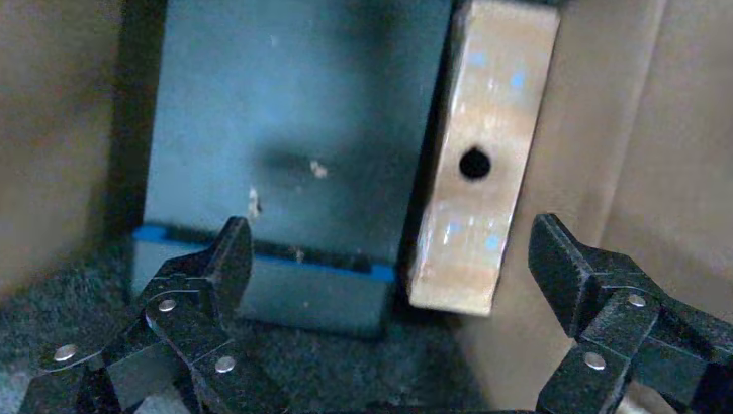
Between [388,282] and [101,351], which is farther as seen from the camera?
[388,282]

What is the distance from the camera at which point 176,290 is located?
0.11m

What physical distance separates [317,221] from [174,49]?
118 millimetres

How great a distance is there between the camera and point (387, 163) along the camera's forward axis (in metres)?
0.25

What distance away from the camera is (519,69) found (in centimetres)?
23.1

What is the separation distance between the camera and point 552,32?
0.745ft

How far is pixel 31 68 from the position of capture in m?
0.21

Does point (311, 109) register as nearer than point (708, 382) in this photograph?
No

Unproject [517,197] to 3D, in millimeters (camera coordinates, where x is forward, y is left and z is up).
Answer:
(245, -84, 5)

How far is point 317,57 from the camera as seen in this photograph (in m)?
0.23

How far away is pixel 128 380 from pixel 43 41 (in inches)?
7.95

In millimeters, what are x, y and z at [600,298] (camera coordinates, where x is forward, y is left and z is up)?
(111, -59, -23)

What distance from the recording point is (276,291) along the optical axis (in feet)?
0.81

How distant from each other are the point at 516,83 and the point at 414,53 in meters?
0.06

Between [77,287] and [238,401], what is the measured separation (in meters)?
0.21

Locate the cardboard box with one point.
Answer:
(482,157)

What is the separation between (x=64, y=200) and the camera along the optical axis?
244mm

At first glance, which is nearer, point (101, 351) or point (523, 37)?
point (101, 351)
